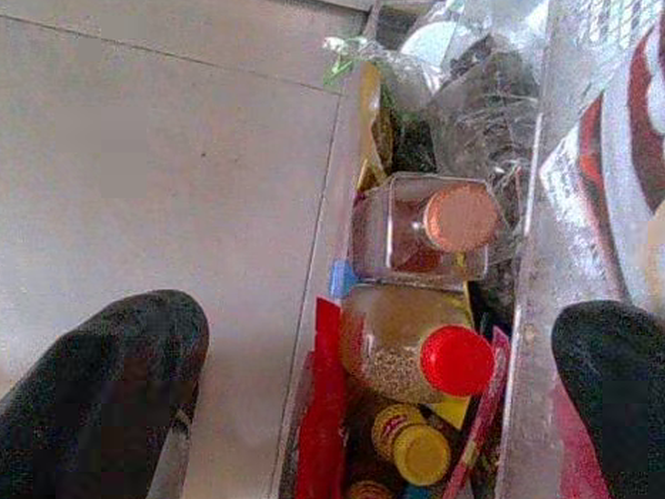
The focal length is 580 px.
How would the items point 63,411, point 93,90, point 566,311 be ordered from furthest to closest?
point 93,90
point 566,311
point 63,411

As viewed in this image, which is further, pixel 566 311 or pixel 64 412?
pixel 566 311

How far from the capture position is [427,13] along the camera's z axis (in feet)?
2.015

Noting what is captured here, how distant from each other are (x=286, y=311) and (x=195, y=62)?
11.69 inches

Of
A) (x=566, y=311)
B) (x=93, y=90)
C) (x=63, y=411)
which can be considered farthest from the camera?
(x=93, y=90)

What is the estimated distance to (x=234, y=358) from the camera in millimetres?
651

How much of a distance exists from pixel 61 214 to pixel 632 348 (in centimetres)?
62.7

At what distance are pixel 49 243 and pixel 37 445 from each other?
613mm

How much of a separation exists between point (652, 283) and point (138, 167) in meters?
0.590

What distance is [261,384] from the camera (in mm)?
654

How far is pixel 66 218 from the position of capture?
61.2 centimetres

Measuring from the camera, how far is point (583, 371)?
0.092m

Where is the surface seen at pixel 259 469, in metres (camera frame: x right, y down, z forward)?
(-0.083, 0.252, 0.653)

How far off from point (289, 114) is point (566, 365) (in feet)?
1.934

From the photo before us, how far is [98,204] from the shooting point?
2.031 feet

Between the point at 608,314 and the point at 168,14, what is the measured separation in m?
0.644

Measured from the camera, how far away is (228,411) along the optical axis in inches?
25.49

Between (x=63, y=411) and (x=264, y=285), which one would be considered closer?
(x=63, y=411)

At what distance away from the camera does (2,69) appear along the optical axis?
607mm

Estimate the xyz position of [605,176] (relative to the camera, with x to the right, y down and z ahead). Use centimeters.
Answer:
(6.6, -1.7, 13.8)

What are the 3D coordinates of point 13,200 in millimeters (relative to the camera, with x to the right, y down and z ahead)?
(-336, -51, 605)

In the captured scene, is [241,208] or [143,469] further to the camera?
[241,208]

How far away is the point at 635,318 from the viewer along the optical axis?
0.086 metres
